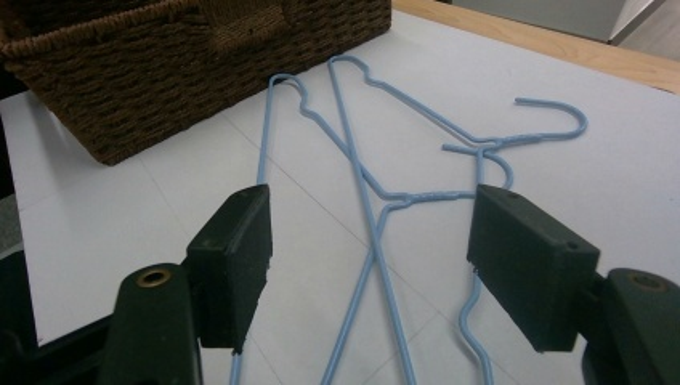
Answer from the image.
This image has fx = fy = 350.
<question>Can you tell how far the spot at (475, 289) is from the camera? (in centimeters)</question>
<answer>20.7 cm.</answer>
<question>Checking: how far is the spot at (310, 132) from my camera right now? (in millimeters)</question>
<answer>330 mm.</answer>
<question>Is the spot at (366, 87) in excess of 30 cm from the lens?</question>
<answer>Yes.</answer>
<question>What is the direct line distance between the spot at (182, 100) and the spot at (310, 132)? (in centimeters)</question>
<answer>13.2 cm.</answer>
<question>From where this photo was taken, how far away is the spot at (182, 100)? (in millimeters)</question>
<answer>341 mm.</answer>
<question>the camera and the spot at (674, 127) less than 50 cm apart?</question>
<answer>Yes.</answer>
